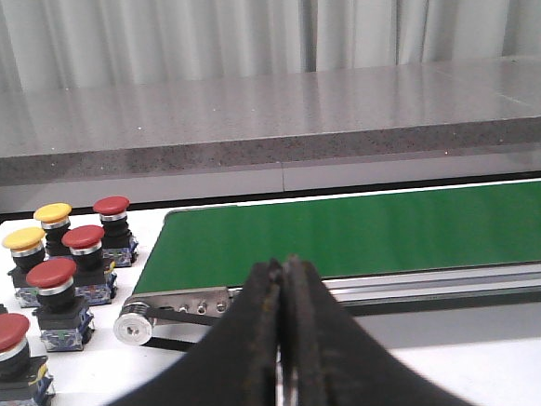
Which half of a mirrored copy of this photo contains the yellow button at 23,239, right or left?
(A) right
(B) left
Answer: A
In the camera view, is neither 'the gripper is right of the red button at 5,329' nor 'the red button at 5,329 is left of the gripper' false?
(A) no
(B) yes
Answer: B
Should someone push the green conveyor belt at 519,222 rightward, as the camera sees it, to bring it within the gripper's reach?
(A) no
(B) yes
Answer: A
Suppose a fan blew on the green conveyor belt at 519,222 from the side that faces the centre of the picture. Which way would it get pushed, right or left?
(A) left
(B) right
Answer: B
